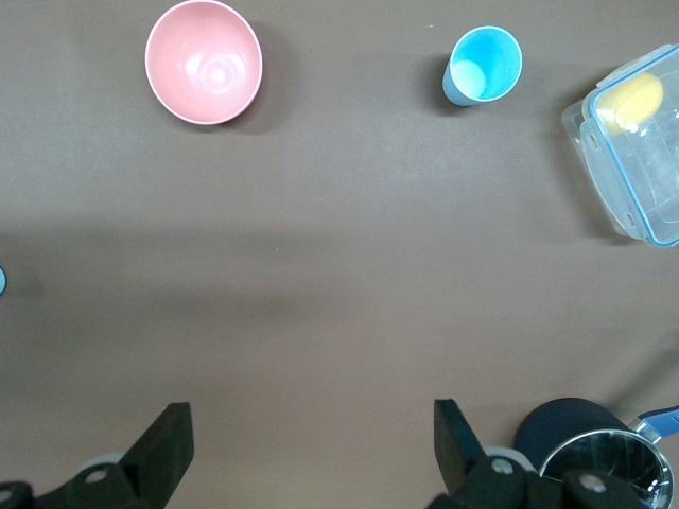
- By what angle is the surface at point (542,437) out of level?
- about 85 degrees
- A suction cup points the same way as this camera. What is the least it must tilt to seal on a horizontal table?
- about 10 degrees
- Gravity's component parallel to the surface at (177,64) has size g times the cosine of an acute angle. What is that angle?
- about 49 degrees
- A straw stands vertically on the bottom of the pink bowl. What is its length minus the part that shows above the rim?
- about 1.5 in
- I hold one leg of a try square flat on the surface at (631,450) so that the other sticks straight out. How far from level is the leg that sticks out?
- about 61 degrees
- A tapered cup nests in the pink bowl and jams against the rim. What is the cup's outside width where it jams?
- about 4.9 in
